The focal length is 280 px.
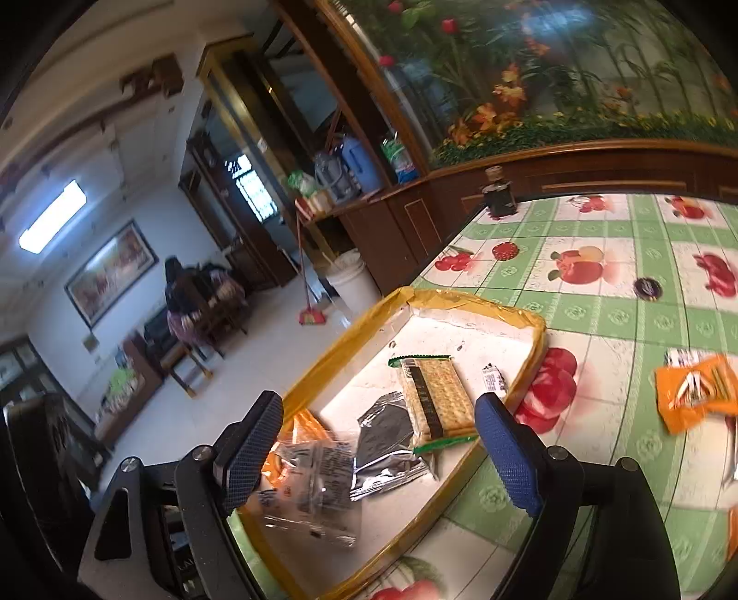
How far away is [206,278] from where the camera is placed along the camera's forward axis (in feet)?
9.130

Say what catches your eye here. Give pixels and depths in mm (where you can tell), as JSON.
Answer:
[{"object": "cracker pack", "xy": [432, 397], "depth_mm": 214}, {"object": "silver packet", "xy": [388, 442], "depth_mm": 208}, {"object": "fruit-print tablecloth", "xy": [600, 324], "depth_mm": 209}, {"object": "dark jar", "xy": [499, 198], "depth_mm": 464}, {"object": "small white packet", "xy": [494, 378], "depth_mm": 210}, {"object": "clear packet", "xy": [314, 480]}]

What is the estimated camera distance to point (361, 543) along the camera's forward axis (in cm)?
16.4

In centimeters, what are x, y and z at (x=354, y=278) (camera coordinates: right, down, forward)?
(-15.3, -27.1, 191.5)

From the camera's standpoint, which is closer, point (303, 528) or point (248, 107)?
point (303, 528)

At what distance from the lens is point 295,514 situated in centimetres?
18.6

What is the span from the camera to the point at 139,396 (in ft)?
9.886

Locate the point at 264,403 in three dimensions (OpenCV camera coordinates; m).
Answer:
(-0.042, 0.032, 0.097)

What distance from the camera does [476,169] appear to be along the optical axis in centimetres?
108.5

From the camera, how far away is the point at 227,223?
402.2 centimetres

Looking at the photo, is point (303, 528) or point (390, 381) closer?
point (303, 528)

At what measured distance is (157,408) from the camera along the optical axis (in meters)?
2.701

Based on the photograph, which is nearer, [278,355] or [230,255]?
[278,355]

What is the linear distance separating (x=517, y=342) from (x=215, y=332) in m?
3.384

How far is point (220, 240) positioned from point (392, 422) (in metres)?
4.894

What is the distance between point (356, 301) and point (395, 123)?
3.975 feet

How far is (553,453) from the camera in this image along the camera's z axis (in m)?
0.067

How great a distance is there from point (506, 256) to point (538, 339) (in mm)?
207
